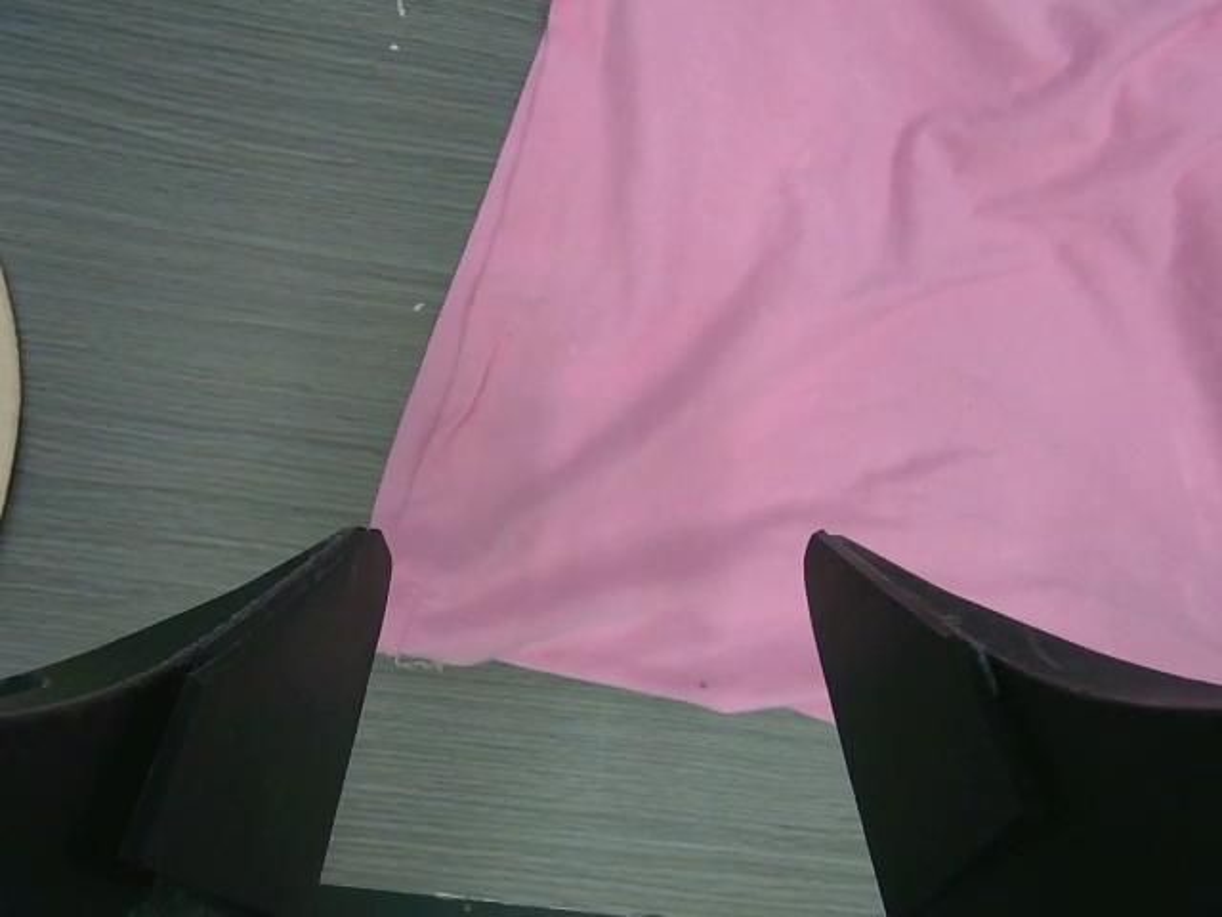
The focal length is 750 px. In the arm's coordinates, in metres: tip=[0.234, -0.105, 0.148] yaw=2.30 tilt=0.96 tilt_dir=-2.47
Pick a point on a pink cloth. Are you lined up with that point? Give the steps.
Pink cloth: pixel (863, 268)
Going straight down, the gripper lands at: (568, 540)
Gap right in the image ≈ 0.116 m
Gap up in the image ≈ 0.107 m
Image right, in the arm's axes = (cos(yaw), sin(yaw)) = (cos(2.30), sin(2.30)) = (-0.666, 0.746)
Image up, in the arm's axes = (-sin(yaw), cos(yaw)) = (-0.746, -0.666)
Move = gap right × image right + gap up × image up = 0.116 × (-0.666, 0.746) + 0.107 × (-0.746, -0.666) = (-0.157, 0.015) m
Goal = tip + move = (0.234, -0.105) + (-0.157, 0.015) = (0.077, -0.090) m
Length of the move = √((-0.157)² + 0.015²) = 0.158 m
Lined up (within 0.02 m)? 0.158 ≥ 0.02, so no
